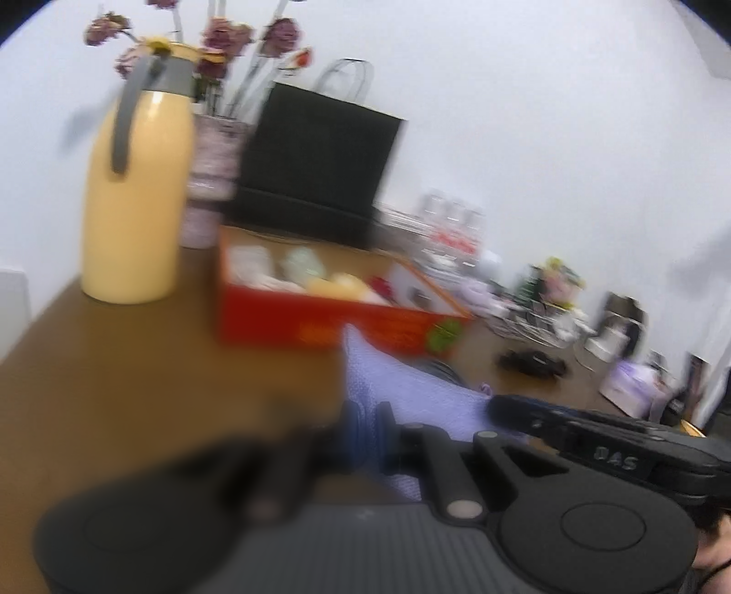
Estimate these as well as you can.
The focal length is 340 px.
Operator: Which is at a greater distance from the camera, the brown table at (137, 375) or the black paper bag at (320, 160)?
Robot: The black paper bag.
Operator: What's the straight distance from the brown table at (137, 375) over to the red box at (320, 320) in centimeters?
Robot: ~19.9cm
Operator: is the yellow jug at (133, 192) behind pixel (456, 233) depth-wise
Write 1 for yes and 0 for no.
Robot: 0
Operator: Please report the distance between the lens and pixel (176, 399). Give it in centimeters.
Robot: 25.3cm, roughly.
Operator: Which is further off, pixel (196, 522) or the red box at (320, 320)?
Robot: The red box at (320, 320) is further.
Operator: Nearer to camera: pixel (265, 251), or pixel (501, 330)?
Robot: Closer: pixel (265, 251)
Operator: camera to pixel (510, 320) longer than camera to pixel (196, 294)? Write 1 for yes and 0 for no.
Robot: 1
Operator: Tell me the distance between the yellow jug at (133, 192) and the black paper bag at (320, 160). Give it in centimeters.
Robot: I get 34.3cm.
